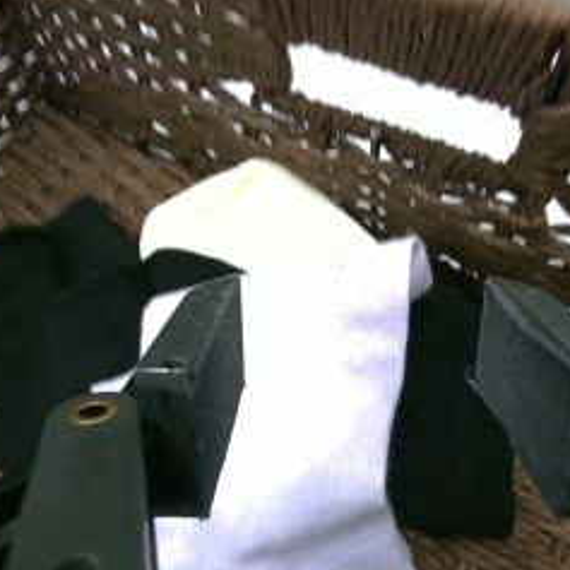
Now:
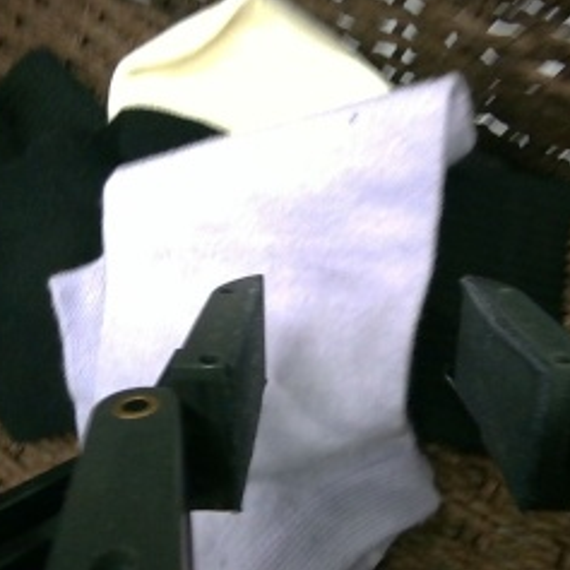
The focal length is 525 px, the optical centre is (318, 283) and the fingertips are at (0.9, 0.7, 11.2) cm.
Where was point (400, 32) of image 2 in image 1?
[375, 195]
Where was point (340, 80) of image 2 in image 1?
[329, 229]
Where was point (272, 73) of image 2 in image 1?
[277, 221]
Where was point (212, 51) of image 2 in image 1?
[230, 202]
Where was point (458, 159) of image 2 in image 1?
[420, 296]
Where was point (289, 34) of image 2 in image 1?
[289, 189]
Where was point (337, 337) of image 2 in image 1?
[330, 434]
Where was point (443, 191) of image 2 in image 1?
[408, 322]
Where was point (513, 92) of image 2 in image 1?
[462, 241]
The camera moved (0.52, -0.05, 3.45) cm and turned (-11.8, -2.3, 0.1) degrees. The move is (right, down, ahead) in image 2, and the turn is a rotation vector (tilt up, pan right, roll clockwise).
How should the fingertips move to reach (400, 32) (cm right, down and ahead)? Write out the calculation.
Same point in image 1: (375, 195)
Lens distortion: small
Without the rotation = (375, 195) rotated by (11.8, 2.3, -0.1) degrees = (400, 77)
Disparity in y = 77 - 32 = 45 px
Pixels from centre = 77 - 283 = -206 px
Depth = (focal length * move down - pixels from centre * move ahead) / disparity = (525 * (-0.05) - (-206) * 3.45) / 45 = (-26.25 - (-710.7)) / 45 = 684.45 / 45 = 15.2 cm
Right of the camera = (x - centre x) * depth / focal length = (400 - 318) * 15.2 / 525 = 2.4 cm
Down from the camera = (y - centre y) * depth / focal length = (32 - 283) * 15.2 / 525 = -7.3 cm
From the fingertips = (right, down, depth) - fingertips = (2.4, -7.3, 15.2) - (0.9, 0.7, 11.2) = (1.5, -8.0, 4.0) cm
Is that point where the fingertips would close? no
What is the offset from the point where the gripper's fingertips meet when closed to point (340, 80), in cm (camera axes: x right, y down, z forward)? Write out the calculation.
Same point in image 1: (329, 229)
Lens distortion: small
Without the rotation = (329, 229) rotated by (11.8, 2.3, -0.1) degrees = (351, 115)
Disparity in y = 115 - 80 = 35 px
Pixels from centre = 115 - 283 = -168 px
Depth = (focal length * move down - pixels from centre * move ahead) / disparity = (525 * (-0.05) - (-168) * 3.45) / 35 = (-26.25 - (-579.6)) / 35 = 553.35 / 35 = 15.8 cm
Right of the camera = (x - centre x) * depth / focal length = (340 - 318) * 15.8 / 525 = 0.7 cm
Down from the camera = (y - centre y) * depth / focal length = (80 - 283) * 15.8 / 525 = -6.1 cm
From the fingertips = (right, down, depth) - fingertips = (0.7, -6.1, 15.8) - (0.9, 0.7, 11.2) = (-0.2, -6.8, 4.6) cm
Is that point where the fingertips would close? no
